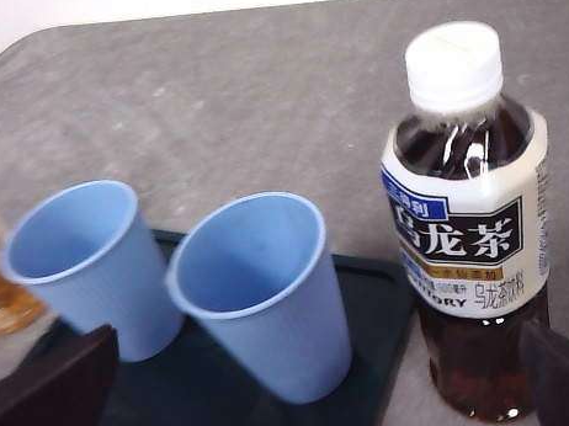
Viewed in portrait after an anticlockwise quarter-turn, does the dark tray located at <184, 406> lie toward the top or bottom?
bottom
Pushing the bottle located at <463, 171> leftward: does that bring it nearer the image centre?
yes
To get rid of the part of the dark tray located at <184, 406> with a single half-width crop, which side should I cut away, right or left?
left
